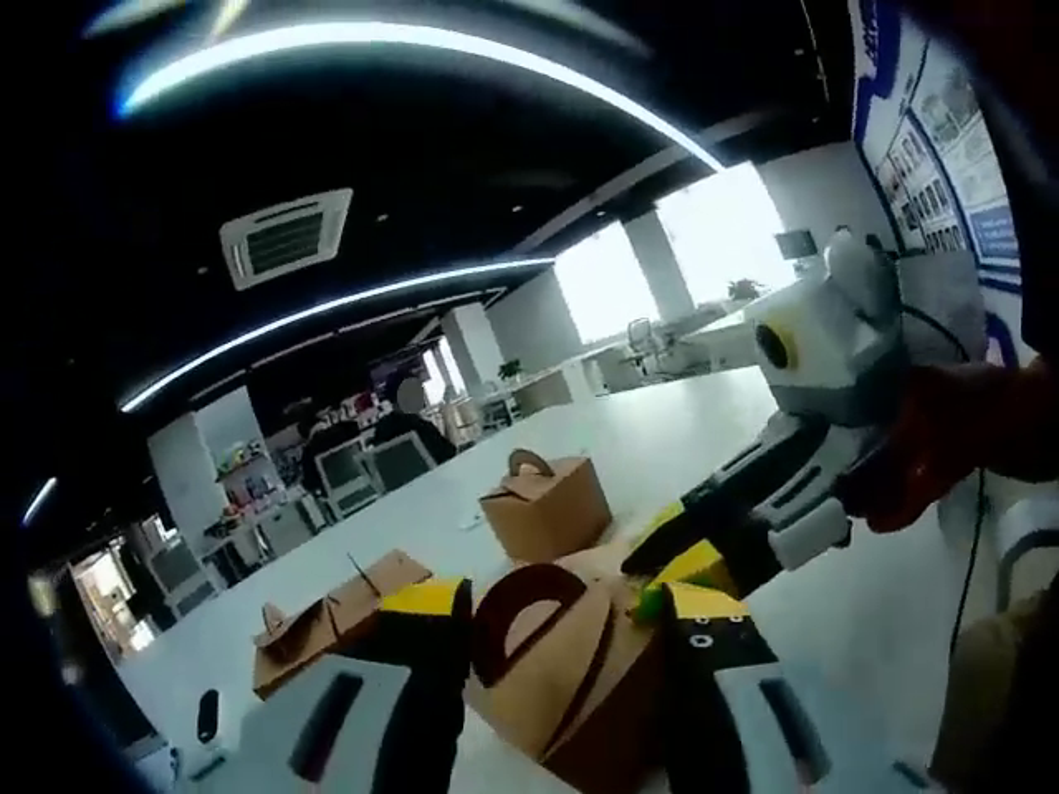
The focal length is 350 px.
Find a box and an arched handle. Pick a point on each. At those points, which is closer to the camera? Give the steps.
Box: pixel (550, 511), depth ≈ 33.2 cm
Arched handle: pixel (520, 459), depth ≈ 38.3 cm
Comparison: 33.2 < 38.3
Answer: box
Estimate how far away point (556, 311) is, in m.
5.25
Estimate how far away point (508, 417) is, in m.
4.42
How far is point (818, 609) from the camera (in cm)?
15.7
